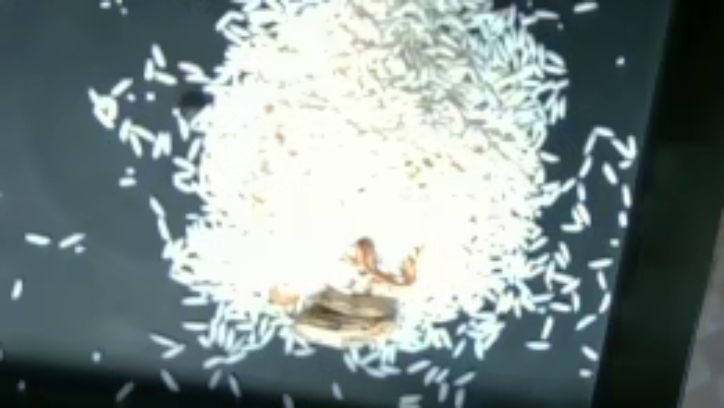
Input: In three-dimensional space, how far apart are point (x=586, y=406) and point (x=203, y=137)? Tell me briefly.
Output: The segment joining point (x=586, y=406) and point (x=203, y=137) has a length of 13.2 cm.
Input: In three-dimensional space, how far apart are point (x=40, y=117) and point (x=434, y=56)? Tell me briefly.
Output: The segment joining point (x=40, y=117) and point (x=434, y=56) has a length of 10.3 cm.
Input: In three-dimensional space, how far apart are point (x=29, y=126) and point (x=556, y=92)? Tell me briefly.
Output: The segment joining point (x=29, y=126) and point (x=556, y=92) has a length of 13.9 cm.
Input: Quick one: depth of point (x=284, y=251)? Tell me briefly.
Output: From the viewpoint of this photo, point (x=284, y=251) is 25.0 cm away.
